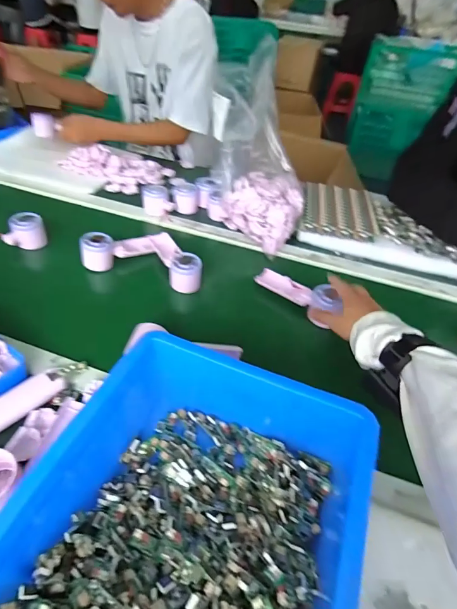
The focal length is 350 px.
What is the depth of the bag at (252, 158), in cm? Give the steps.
Edge pixels: (235, 63), (270, 255)
Actual size: about 42.3 cm
Apparent size = sqrt((270 - 235)^2 + (255 - 63)^2) = 195 px
Distance from the camera = focal length * actual size / apparent size = 350 * 42.3 / 195 = 75.9 cm
